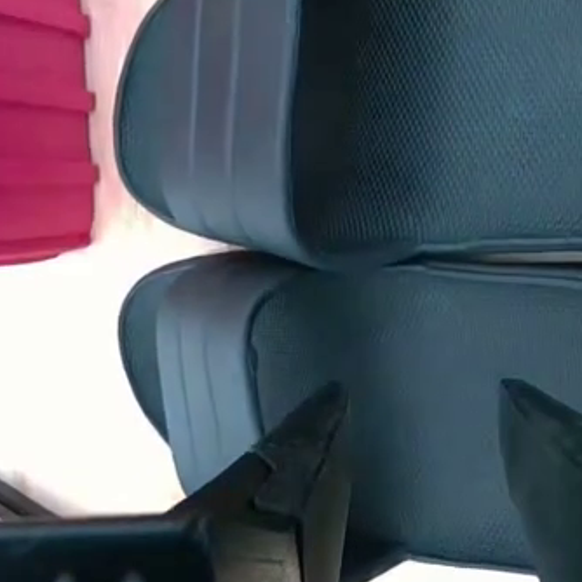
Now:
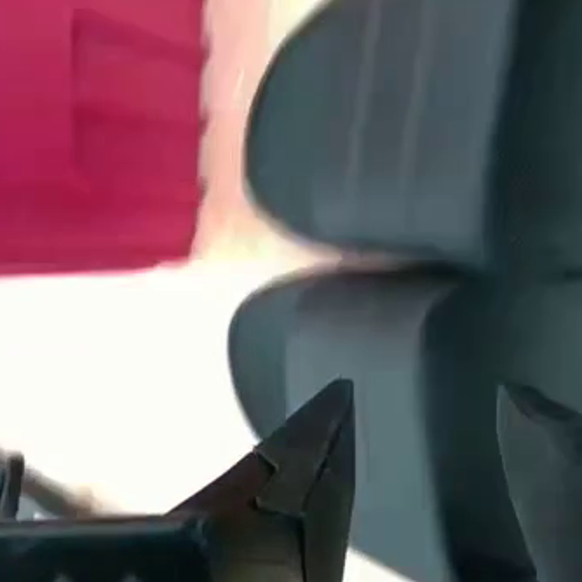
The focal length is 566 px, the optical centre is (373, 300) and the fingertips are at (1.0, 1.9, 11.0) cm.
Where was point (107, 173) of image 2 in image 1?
out of view
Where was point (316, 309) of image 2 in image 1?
[181, 295]
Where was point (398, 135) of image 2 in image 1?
[221, 124]
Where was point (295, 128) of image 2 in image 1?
[151, 114]
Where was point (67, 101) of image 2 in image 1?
out of view
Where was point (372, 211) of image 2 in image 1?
[206, 201]
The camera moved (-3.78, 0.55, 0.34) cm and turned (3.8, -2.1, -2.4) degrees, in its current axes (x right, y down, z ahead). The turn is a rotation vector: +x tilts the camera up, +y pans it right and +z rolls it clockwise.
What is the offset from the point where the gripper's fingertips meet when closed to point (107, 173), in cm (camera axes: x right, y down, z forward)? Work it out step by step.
In image 1: out of view, so can't triangulate
Depth ≈ 23.4 cm
Right of the camera = (x − centre x) × depth ÷ focal length = (107 − 373) × 23.4 ÷ 566 = -11.0 cm
Down from the camera = (y − centre y) × depth ÷ focal length = (173 − 300) × 23.4 ÷ 566 = -5.3 cm
From the fingertips = (right, down, depth) − fingertips = (-11.0, -5.3, 23.4) − (1.0, 1.9, 11.0) = (-12.0, -7.2, 12.4) cm
Between the fingers? no
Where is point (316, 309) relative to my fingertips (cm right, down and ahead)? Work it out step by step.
In image 1: (181, 295)
Lens distortion: small
With the camera's turn undone = (181, 295) rotated by (-3.8, 2.1, 2.4) degrees = (203, 325)
Shift in x = 203 − 316 = -113 px
Pixels from centre = 203 − 373 = -170 px
Depth = (focal length × move right − pixels from centre × move ahead) ÷ shift = (566 × (-3.78) − (-170) × 0.34) ÷ (-113) = (-2139.48 − (-57.8)) ÷ (-113) = -2081.68 ÷ (-113) = 18.4 cm
Right of the camera = (x − centre x) × depth ÷ focal length = (316 − 373) × 18.4 ÷ 566 = -1.9 cm
Down from the camera = (y − centre y) × depth ÷ focal length = (309 − 300) × 18.4 ÷ 566 = 0.3 cm
From the fingertips = (right, down, depth) − fingertips = (-1.9, 0.3, 18.4) − (1.0, 1.9, 11.0) = (-2.9, -1.6, 7.4) cm
Between the fingers? no
